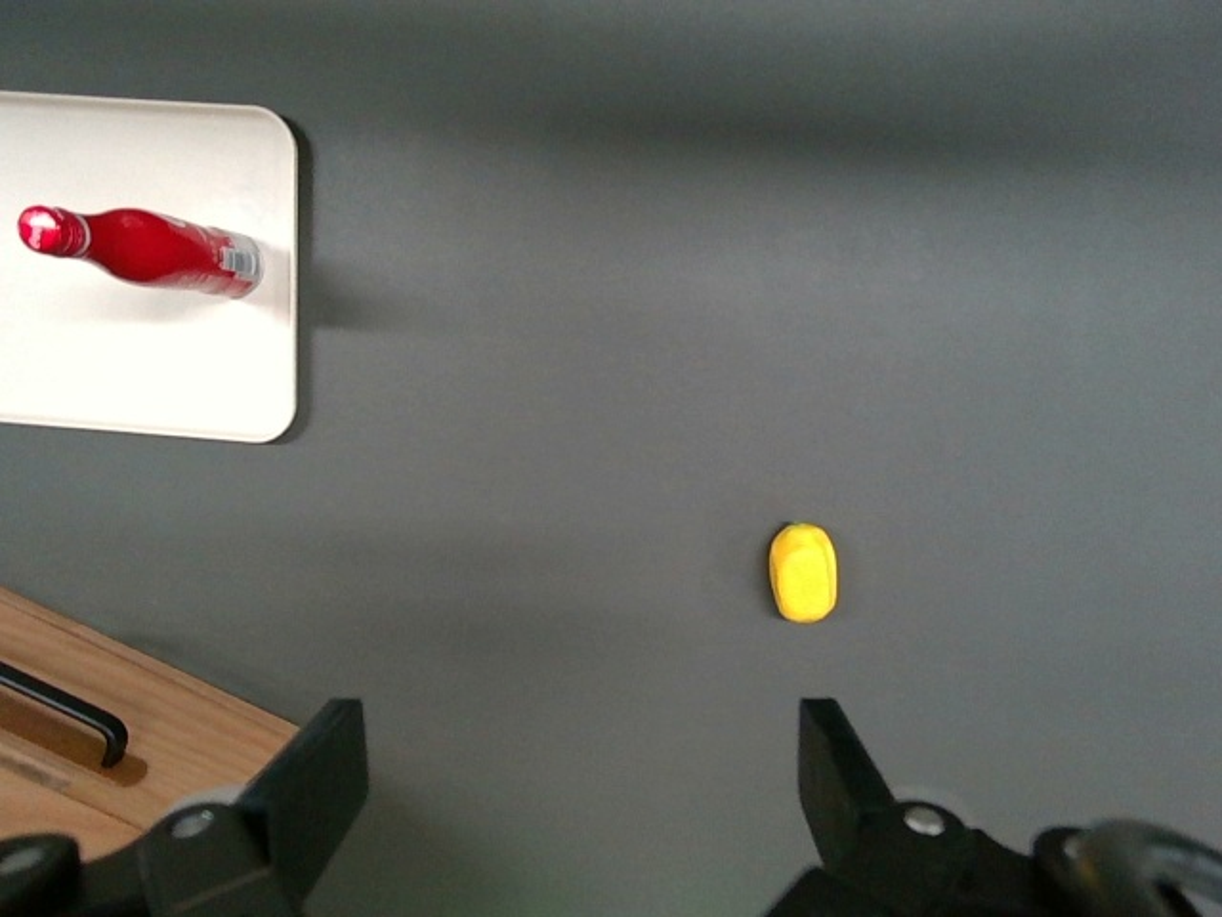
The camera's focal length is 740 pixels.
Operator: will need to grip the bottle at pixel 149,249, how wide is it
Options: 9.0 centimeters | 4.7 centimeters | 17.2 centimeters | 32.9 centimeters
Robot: 4.7 centimeters
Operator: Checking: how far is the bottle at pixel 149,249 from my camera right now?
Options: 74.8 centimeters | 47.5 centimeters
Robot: 47.5 centimeters
